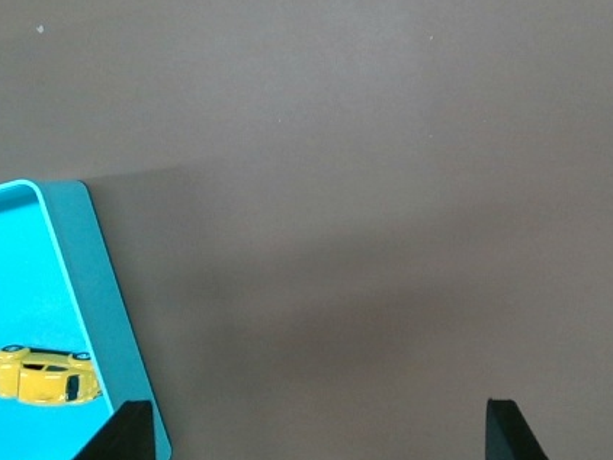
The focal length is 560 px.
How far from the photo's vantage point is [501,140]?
53.3cm

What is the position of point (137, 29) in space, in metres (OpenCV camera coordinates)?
(-0.158, -0.189, 0.533)

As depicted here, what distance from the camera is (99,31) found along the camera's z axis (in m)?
0.535

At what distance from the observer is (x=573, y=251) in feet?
1.806

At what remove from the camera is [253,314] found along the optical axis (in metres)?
0.580

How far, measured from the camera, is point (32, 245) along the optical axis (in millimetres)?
577

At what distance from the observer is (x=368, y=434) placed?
599 mm

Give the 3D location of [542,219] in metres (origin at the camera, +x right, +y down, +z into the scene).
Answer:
(0.237, -0.010, 0.546)

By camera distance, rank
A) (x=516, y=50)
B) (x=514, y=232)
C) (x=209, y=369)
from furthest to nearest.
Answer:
(x=209, y=369) → (x=514, y=232) → (x=516, y=50)

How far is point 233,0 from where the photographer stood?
0.523 metres

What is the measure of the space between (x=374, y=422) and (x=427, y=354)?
9.3 centimetres

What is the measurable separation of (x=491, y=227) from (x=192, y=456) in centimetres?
39.2

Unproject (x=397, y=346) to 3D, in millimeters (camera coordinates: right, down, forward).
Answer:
(94, 119, 579)

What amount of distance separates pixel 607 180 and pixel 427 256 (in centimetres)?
19.6

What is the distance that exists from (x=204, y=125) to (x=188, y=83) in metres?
0.042

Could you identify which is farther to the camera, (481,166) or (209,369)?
(209,369)

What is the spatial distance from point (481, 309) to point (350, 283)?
0.448ft

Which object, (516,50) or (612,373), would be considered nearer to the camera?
(516,50)

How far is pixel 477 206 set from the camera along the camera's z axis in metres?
0.547

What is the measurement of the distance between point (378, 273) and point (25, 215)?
0.350 m

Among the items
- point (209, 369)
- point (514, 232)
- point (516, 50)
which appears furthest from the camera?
point (209, 369)

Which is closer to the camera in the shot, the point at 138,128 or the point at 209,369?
the point at 138,128

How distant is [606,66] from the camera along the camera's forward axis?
51.4 cm
